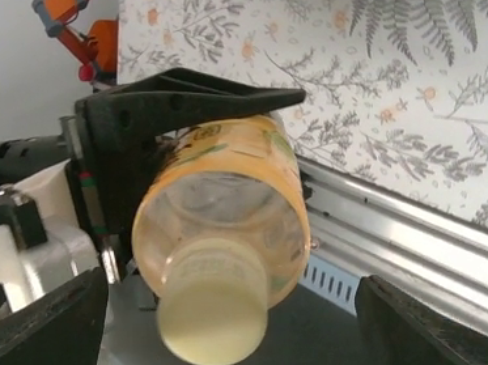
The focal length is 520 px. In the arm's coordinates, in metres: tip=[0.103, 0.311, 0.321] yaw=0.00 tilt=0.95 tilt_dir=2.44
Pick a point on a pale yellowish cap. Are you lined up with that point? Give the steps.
Pale yellowish cap: at (215, 321)
Spot straight below the gripper: (230, 282)
Offset right in the image ≈ 0.009 m (measured parallel to the ground, though from here the point appears left of the landing spot)
Offset up in the image ≈ -0.004 m
Image right, in the arm's axes = (cos(yaw), sin(yaw)) = (cos(0.00), sin(0.00)) = (1.000, 0.000)
Image up, in the arm's axes = (-sin(yaw), cos(yaw)) = (0.000, 1.000)
Move = offset right × image right + offset up × image up = 0.009 × (1.000, 0.000) + (-0.004) × (0.000, 1.000) = (0.009, -0.004) m
Target = tip + move = (0.103, 0.311) + (0.009, -0.004) = (0.112, 0.307) m
Length of the move = √(0.009² + (-0.004)²) = 0.010 m
Lined up (within 0.02 m)? 0.010 < 0.02, so yes
